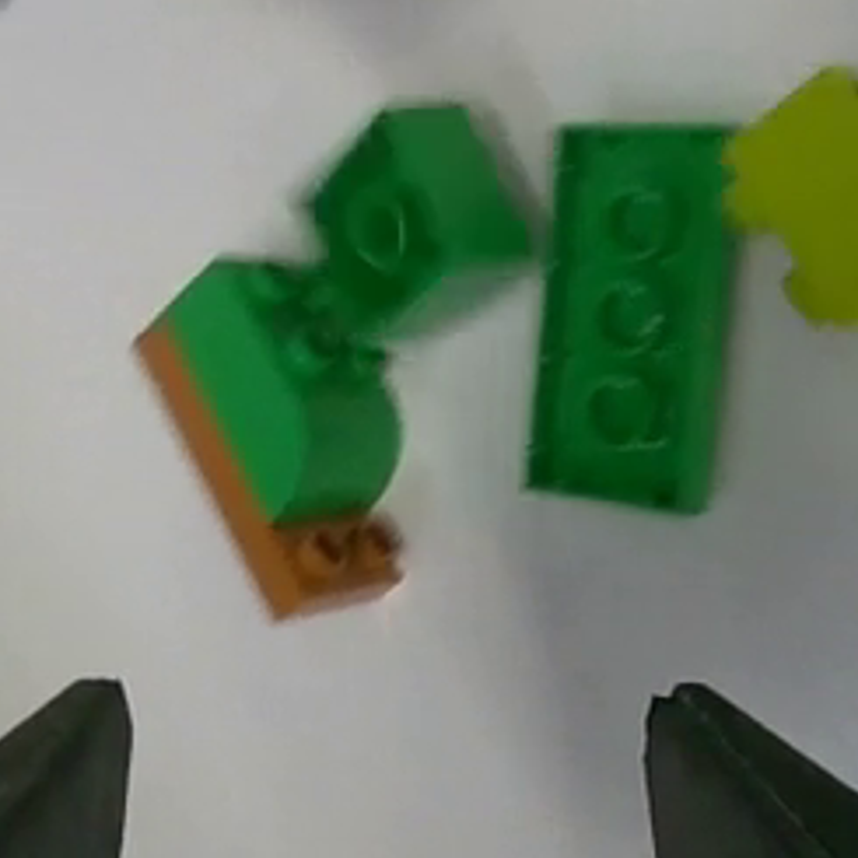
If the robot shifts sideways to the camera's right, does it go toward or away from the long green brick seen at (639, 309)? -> toward
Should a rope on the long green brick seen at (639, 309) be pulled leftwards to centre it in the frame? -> yes
